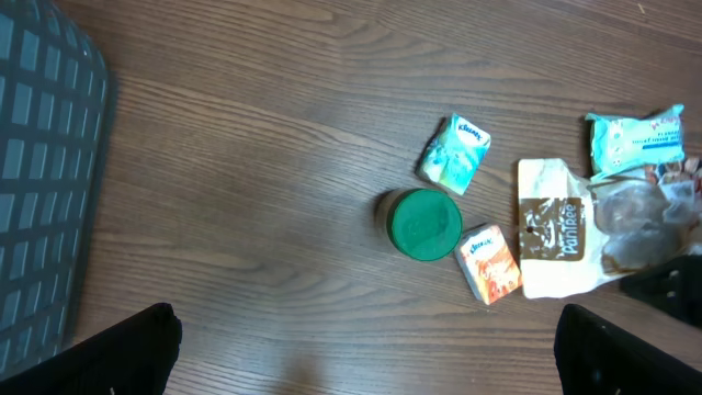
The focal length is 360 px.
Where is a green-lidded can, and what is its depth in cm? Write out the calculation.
Position in the image: (420, 221)
Edges: (420, 189), (420, 260)
Size in pixels = 260 − 189 = 71 px
Physical size ≈ 6.3 cm
Depth = focal length × physical size / size in pixels = 360 × 6.3 / 71 = 31.9 cm
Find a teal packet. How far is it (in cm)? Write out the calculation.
Position in the image: (459, 147)
Edges: (439, 184), (471, 123)
Size in pixels = √((471 − 439)² + (184 − 123)²) = 69 px
Physical size ≈ 7.3 cm
Depth = focal length × physical size / size in pixels = 360 × 7.3 / 69 = 38.1 cm
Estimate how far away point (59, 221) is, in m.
0.290
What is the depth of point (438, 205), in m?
0.316
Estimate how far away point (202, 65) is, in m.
0.373
